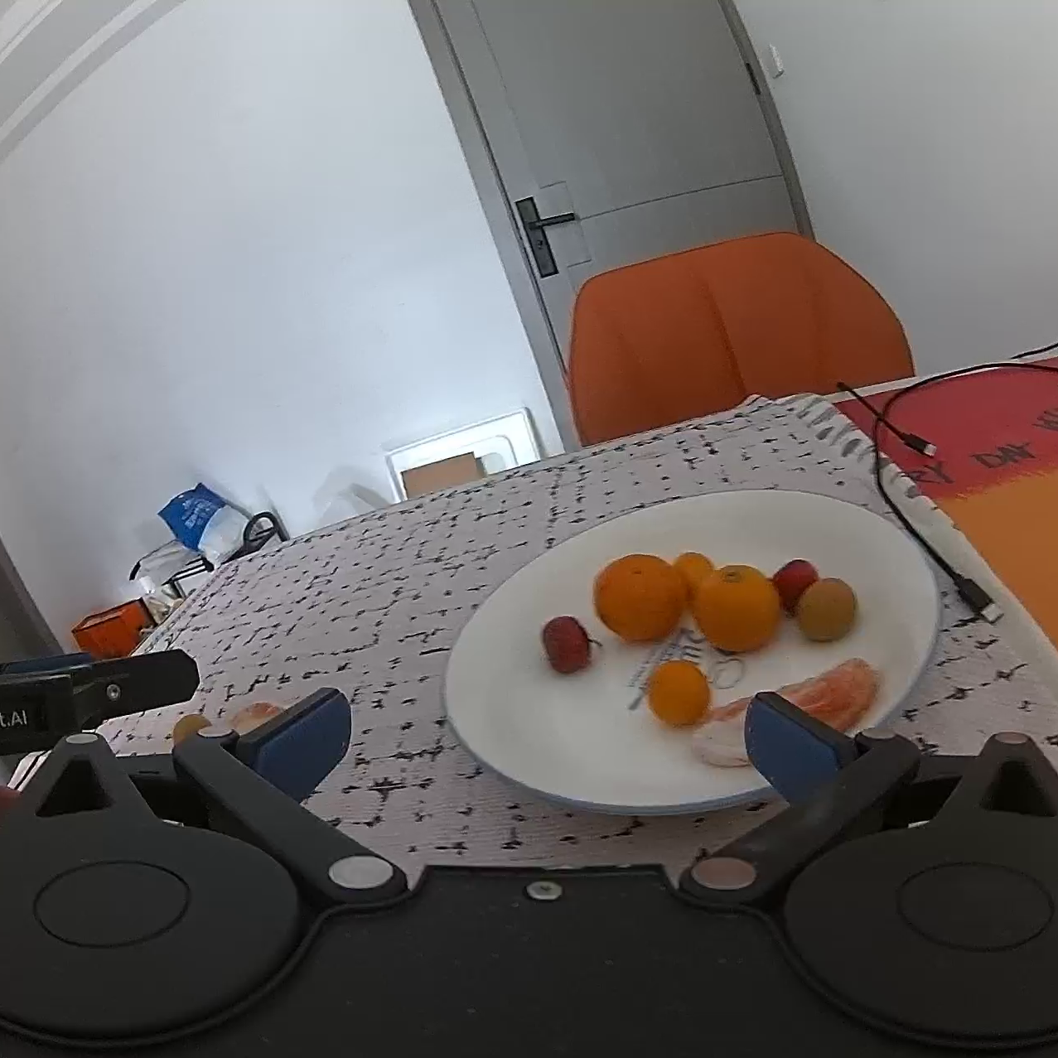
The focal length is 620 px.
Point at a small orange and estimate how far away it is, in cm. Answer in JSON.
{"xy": [640, 588], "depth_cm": 27.3}
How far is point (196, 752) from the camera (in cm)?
7.8
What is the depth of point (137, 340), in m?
1.718
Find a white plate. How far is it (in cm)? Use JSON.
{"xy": [579, 738], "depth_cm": 24.2}
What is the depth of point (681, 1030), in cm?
3.6
